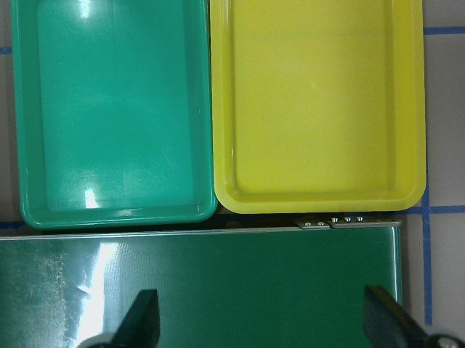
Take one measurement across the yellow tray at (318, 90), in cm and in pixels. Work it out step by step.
Real size ≈ 26.3 cm
Edges: (213, 106), (424, 103)
Size in the image = √((424 - 213)² + (106 - 103)²) = 211 px
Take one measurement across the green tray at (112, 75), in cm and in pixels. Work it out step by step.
Real size ≈ 24.8 cm
Edges: (16, 115), (209, 106)
Size in the image = √((209 - 16)² + (115 - 106)²) = 193 px
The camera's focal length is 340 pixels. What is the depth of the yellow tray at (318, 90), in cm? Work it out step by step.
Distance = focal length × real size / size in the image = 340 × 26.3 / 211 = 42.4 cm
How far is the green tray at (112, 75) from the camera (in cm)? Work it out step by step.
Distance = focal length × real size / size in the image = 340 × 24.8 / 193 = 43.7 cm
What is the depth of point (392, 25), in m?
0.444
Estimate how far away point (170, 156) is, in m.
0.451
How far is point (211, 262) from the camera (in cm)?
38.5
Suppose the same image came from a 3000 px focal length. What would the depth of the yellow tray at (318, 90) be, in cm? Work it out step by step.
Distance = focal length × real size / size in the image = 3000 × 26.3 / 211 = 373.9 cm
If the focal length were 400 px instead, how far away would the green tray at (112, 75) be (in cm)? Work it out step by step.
Distance = focal length × real size / size in the image = 400 × 24.8 / 193 = 51.4 cm
